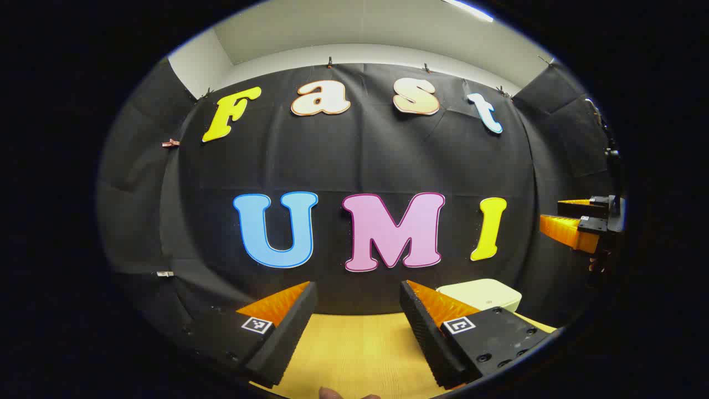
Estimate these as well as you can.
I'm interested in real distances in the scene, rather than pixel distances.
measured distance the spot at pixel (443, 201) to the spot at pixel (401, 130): 0.33m
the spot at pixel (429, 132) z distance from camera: 0.59m
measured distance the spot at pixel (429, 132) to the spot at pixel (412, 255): 0.53m
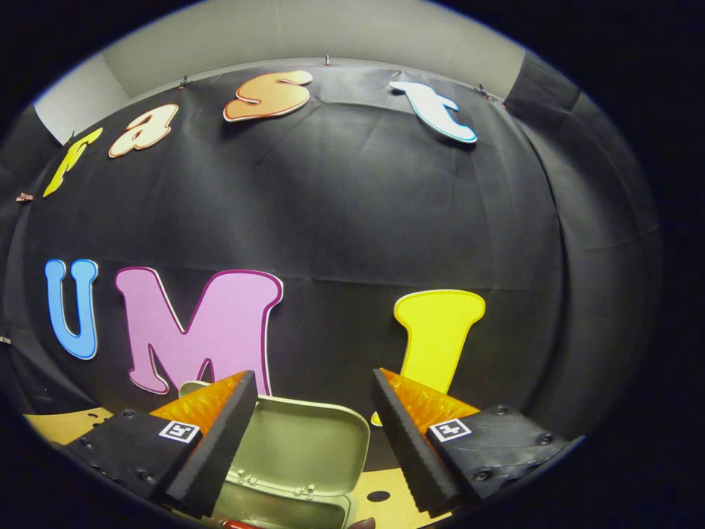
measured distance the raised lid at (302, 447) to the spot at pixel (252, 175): 0.42m
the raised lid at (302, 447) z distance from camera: 0.14m
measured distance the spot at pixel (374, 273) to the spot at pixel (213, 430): 0.29m
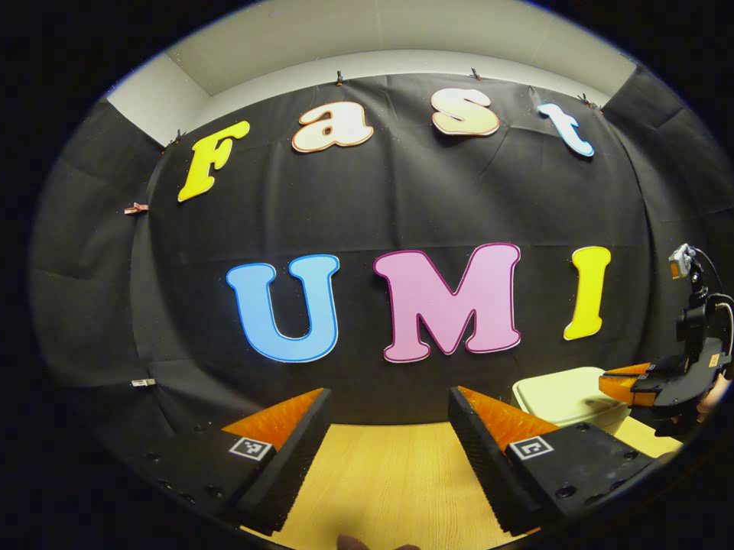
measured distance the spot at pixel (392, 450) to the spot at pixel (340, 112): 1.12m
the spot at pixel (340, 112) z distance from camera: 0.58m
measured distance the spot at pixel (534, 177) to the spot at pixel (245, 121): 0.95m
